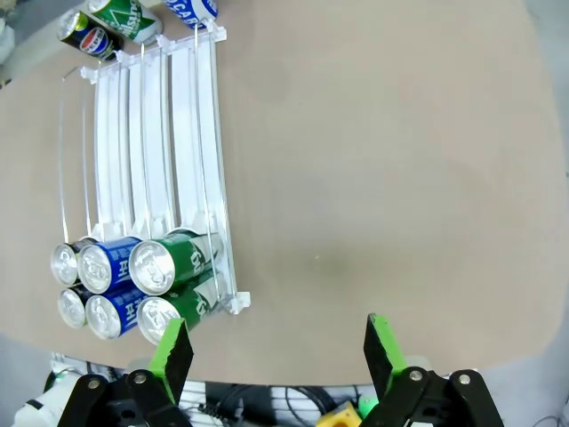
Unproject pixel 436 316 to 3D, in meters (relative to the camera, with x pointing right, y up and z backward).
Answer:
(0.196, -0.121, -0.377)

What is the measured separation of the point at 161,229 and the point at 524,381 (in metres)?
1.326

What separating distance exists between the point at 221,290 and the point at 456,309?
303 millimetres

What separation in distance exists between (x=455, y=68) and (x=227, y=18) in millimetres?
320

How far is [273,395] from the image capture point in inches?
22.59

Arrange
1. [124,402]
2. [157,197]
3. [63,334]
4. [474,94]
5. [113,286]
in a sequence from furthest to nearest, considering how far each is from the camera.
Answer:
[63,334] → [157,197] → [474,94] → [113,286] → [124,402]

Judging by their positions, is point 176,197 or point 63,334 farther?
point 63,334

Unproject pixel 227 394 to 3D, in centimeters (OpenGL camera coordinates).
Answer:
(-11.7, -34.6, -58.4)

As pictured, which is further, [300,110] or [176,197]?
[176,197]

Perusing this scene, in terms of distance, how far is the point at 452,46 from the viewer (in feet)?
1.130

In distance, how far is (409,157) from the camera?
369 millimetres

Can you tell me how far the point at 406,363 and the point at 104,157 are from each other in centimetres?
48.3

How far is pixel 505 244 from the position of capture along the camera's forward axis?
354 mm

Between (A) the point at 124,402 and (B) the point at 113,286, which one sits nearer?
(A) the point at 124,402

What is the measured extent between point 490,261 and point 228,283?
1.122 ft

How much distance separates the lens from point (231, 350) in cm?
42.9

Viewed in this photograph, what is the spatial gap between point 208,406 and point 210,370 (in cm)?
22.9

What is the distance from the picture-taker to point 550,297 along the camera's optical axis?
344 mm

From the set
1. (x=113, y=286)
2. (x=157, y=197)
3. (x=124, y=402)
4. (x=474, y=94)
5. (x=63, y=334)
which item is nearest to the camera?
(x=124, y=402)

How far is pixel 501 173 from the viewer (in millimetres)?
348

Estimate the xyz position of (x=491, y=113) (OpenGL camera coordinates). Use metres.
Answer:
(0.267, 0.141, -0.344)

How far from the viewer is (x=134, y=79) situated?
1.365ft

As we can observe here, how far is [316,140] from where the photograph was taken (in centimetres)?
38.6
